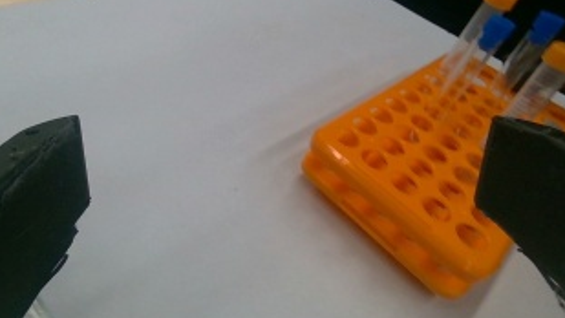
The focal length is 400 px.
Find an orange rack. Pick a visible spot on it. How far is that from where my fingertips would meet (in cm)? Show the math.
Where the fingertips would meet: pixel (275, 144), depth ~ 11.2 cm
Orange rack: pixel (392, 163), depth ~ 25.0 cm
Forward = object depth - fingertip depth = 25.0 - 11.2 = 13.8 cm
Right of the fingertips ~ 8.7 cm
Down from the fingertips ~ 2.0 cm
Total distance = sqrt(forward**2 + right**2 + down**2) = sqrt(13.8**2 + 8.7**2 + 2.0**2) = 16.4 cm
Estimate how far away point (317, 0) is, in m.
0.53
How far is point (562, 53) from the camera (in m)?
0.23
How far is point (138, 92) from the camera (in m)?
0.32
